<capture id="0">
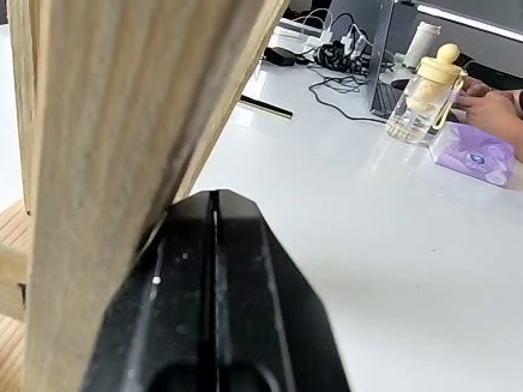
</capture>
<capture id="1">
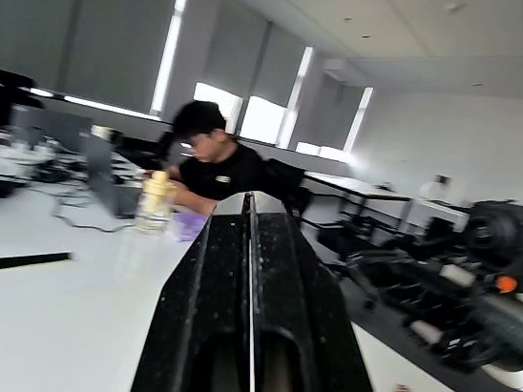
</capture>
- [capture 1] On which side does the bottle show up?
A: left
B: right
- A: left
